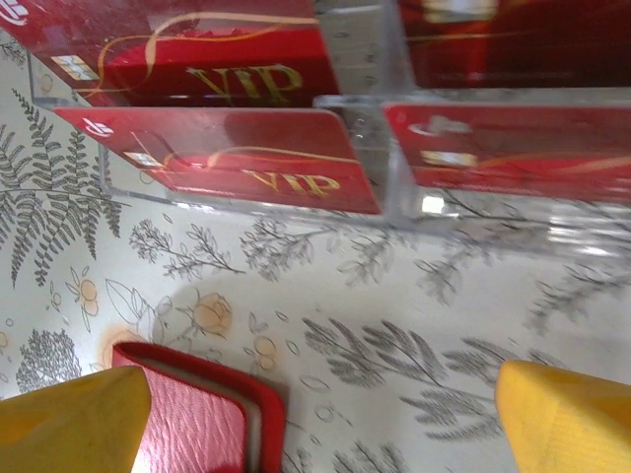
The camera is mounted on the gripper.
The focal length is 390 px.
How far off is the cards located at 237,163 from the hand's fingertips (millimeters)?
About 63 mm from the cards located at 237,163.
